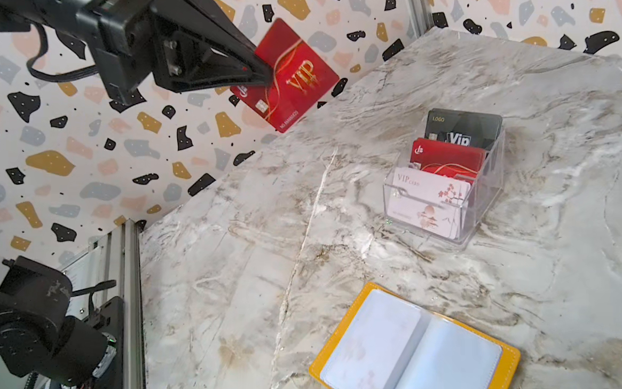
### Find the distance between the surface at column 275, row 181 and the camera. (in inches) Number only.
23.8

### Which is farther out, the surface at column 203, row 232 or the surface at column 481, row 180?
surface at column 203, row 232

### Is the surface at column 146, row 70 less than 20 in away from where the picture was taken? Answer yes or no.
yes

